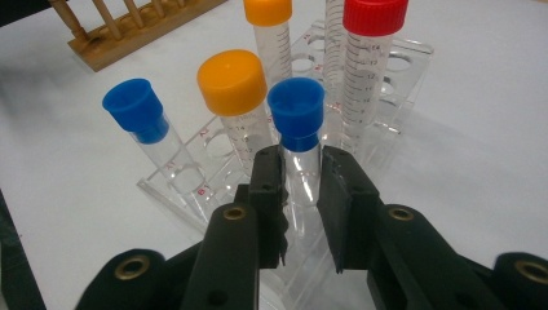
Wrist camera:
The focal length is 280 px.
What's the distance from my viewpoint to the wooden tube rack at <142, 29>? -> around 33.8 cm
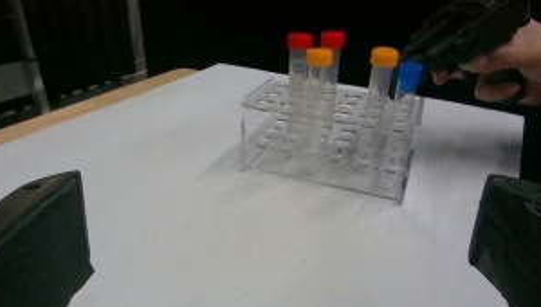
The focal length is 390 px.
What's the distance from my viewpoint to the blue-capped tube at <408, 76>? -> around 30.8 cm
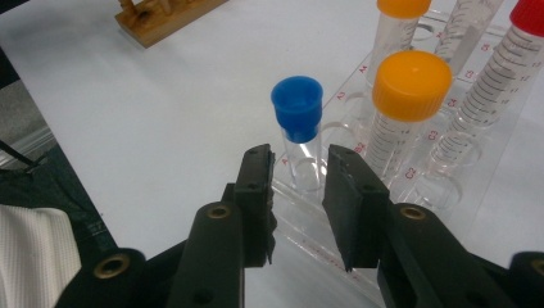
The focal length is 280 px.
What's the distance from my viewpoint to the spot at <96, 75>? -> around 29.5 cm
